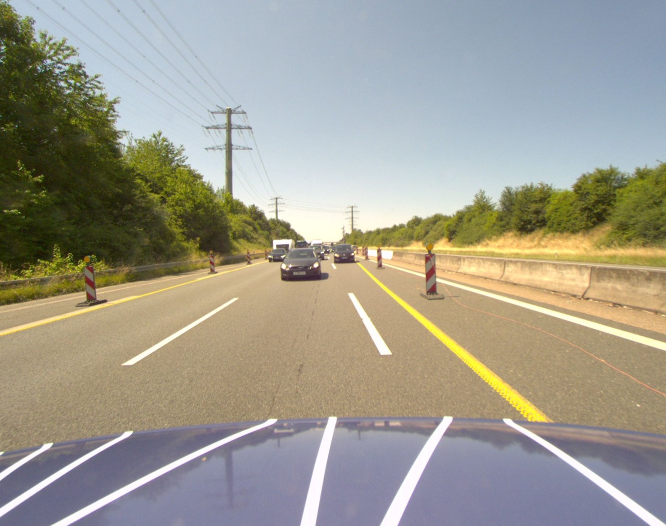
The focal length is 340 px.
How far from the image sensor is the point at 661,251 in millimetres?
24562

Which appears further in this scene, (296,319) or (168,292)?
(168,292)

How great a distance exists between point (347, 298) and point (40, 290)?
468 inches

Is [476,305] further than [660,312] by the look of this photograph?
Yes

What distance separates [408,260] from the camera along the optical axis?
85.8 ft

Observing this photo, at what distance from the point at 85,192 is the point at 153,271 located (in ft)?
25.0

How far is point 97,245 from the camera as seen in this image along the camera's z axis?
20022mm

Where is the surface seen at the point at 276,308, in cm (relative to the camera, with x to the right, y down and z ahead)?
(-156, 122, 940)

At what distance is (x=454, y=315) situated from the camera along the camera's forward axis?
7601 mm

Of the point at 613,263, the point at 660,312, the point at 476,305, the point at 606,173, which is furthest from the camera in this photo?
the point at 606,173

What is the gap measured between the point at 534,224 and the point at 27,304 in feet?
184

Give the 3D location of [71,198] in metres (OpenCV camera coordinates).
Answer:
(-16.22, -4.01, 20.94)

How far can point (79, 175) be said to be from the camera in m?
23.5

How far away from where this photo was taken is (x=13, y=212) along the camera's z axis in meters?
15.8

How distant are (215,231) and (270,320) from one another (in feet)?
109

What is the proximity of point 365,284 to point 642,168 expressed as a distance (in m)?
48.7

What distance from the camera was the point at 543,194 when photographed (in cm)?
4784

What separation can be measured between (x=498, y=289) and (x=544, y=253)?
3088cm

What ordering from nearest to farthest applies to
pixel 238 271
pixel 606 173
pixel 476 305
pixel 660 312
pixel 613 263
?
pixel 660 312, pixel 476 305, pixel 238 271, pixel 613 263, pixel 606 173

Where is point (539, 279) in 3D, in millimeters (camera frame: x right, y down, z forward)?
(6233, 486, 10354)

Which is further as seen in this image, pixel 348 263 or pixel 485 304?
pixel 348 263

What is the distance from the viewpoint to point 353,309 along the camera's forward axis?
28.6 feet

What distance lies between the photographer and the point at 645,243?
29.1 m
